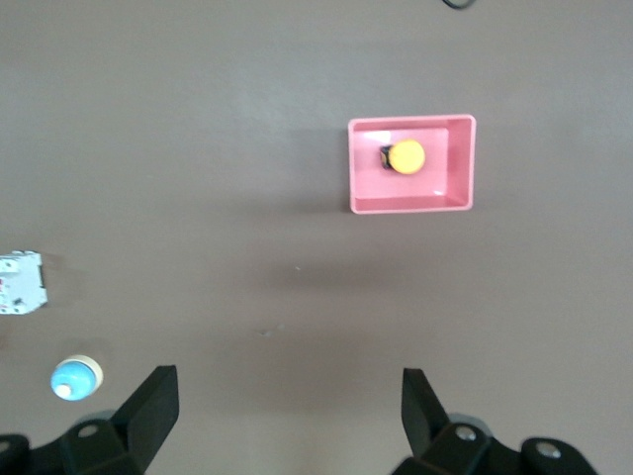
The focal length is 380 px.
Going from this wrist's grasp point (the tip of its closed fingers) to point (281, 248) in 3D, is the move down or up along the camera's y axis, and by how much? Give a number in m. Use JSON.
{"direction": "up", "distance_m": 0.046}

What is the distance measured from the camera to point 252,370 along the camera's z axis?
1.895ft

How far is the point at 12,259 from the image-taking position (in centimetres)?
49.9

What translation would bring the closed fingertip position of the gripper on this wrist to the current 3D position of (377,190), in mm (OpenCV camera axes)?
(90, -126, 358)

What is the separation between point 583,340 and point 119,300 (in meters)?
0.692

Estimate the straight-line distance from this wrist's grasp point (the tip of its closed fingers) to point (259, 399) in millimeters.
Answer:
471

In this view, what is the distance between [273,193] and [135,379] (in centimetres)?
35.7

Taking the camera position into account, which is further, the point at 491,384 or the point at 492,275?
the point at 491,384

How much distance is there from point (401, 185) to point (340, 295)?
17.7cm

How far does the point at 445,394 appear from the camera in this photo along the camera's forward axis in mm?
588

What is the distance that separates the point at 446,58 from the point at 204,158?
342 millimetres

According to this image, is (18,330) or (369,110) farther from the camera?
(18,330)

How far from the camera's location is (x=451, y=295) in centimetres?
55.5

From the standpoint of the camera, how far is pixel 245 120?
0.503 m

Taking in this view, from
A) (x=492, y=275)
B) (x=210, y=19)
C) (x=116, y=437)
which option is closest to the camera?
(x=116, y=437)

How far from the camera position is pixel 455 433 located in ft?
0.342

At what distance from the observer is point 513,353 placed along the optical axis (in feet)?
1.887

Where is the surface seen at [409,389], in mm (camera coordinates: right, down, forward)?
(32, 53, 133)

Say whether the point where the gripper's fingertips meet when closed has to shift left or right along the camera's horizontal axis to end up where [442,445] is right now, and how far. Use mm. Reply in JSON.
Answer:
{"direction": "right", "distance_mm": 44}

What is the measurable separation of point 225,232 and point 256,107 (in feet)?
0.568

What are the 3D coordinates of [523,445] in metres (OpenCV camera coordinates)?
(0.054, 0.054, 0.100)

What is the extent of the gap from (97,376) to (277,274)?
313mm

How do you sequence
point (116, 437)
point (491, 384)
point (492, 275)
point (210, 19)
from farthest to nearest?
point (491, 384), point (492, 275), point (210, 19), point (116, 437)

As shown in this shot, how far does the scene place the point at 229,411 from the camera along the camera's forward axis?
592 millimetres

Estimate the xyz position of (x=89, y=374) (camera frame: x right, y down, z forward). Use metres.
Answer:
(-0.334, 0.197, 0.552)

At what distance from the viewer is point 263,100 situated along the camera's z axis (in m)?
0.498

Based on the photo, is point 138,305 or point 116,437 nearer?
point 116,437
